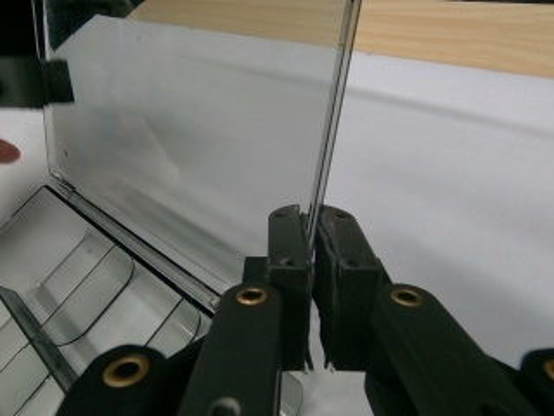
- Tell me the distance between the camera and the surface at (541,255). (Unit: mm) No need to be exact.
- 149 millimetres
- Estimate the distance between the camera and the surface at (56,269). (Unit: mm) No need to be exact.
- 235 millimetres
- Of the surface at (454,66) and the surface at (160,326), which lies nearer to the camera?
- the surface at (160,326)
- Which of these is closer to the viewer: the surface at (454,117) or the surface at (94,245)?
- the surface at (454,117)
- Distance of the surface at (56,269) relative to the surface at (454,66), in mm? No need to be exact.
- 274 millimetres
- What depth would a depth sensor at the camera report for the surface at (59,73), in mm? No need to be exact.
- 189 millimetres
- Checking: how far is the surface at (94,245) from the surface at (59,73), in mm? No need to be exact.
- 104 millimetres
